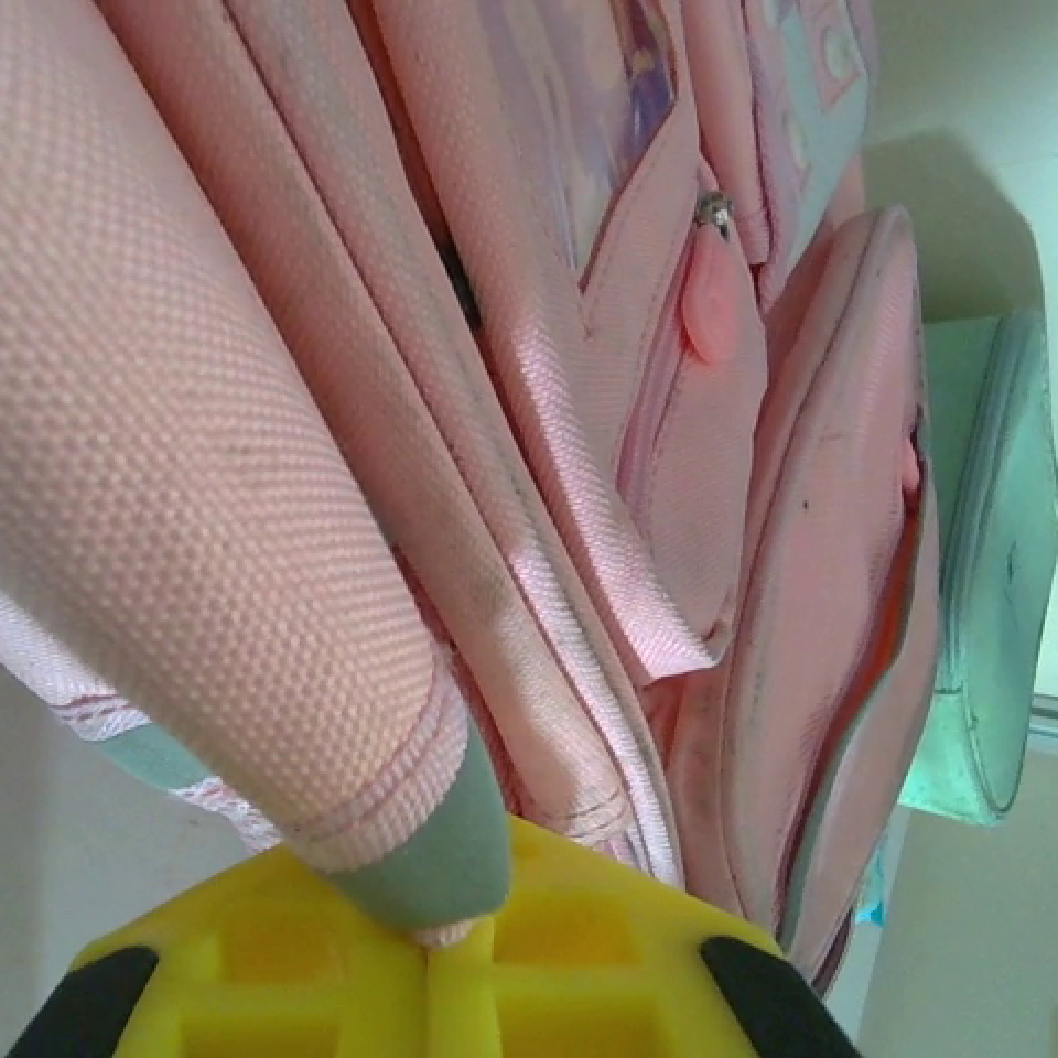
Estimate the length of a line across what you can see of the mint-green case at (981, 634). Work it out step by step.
Real size ≈ 28.6 cm
Edges: (972, 820), (998, 318)
Size in the image = √((998 − 972)² + (820 − 318)²) = 503 px
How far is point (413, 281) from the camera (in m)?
0.085
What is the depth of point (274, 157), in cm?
7.4
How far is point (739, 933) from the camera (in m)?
0.065
